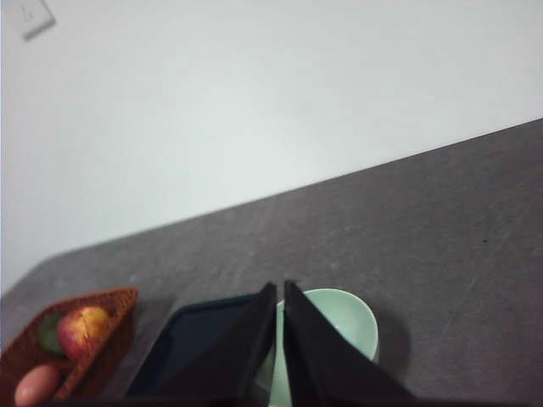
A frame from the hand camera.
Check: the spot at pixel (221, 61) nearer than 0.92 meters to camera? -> yes
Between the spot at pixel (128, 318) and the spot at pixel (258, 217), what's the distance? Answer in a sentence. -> The segment joining the spot at pixel (128, 318) and the spot at pixel (258, 217) has a length of 0.299 meters.
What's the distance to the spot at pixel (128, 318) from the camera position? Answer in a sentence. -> The z-distance from the camera to the spot at pixel (128, 318) is 0.546 meters.
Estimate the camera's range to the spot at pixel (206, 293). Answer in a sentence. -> The z-distance from the camera to the spot at pixel (206, 293) is 0.592 meters.
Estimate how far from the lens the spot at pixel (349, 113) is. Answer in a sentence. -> Seen from the camera, the spot at pixel (349, 113) lies at a depth of 0.696 meters.
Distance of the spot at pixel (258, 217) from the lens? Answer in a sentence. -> The scene depth at the spot at pixel (258, 217) is 0.749 meters.
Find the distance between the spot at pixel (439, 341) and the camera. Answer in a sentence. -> In camera coordinates, the spot at pixel (439, 341) has a depth of 0.368 meters.
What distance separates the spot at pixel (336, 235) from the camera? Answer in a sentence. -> In this image, the depth of the spot at pixel (336, 235) is roughly 0.589 meters.
